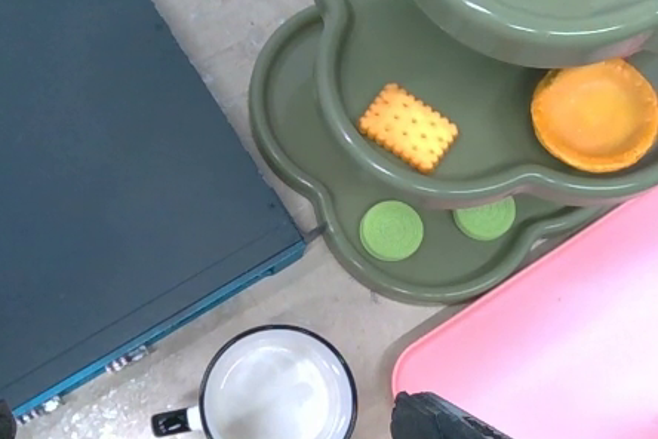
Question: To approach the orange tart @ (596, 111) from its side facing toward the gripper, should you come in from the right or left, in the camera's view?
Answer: Left

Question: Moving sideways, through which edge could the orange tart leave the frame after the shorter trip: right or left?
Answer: Right

